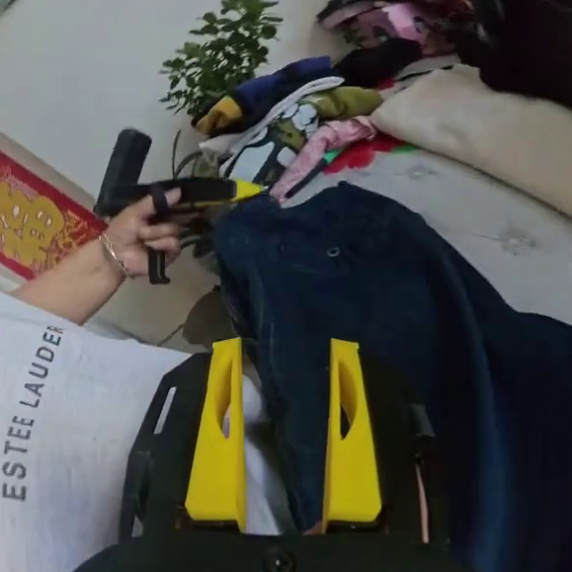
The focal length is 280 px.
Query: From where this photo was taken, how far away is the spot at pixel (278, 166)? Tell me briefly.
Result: The depth is 55.2 cm.
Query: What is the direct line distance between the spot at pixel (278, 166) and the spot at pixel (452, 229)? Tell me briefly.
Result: I get 35.6 cm.
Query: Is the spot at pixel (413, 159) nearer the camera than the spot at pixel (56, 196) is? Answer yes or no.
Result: yes
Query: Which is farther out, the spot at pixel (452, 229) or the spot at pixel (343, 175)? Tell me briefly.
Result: The spot at pixel (343, 175) lies farther out.
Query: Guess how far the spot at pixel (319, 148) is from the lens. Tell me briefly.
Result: Roughly 56.7 cm from the viewpoint.
